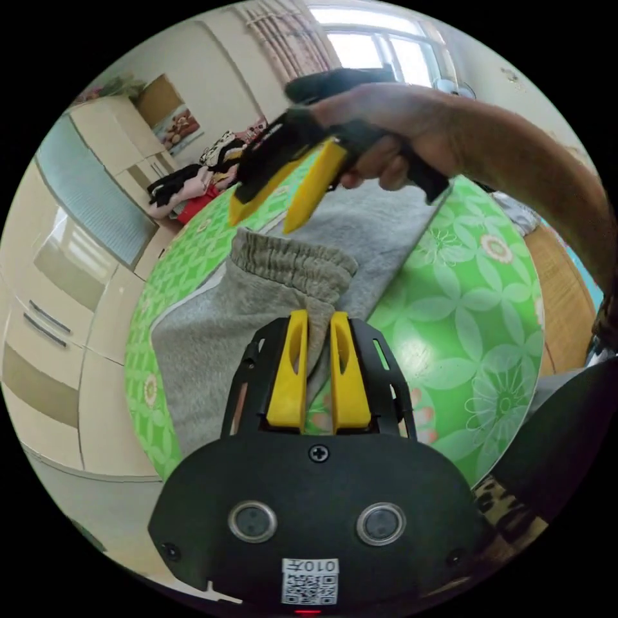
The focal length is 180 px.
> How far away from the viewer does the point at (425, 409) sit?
Approximately 6.4 inches.
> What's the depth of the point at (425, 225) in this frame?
Approximately 10.0 inches.
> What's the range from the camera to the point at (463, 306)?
Approximately 7.9 inches.
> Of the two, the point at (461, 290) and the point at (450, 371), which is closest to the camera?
The point at (450, 371).
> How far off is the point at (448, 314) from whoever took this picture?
Approximately 8.0 inches.
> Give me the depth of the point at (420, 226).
Approximately 10.1 inches.
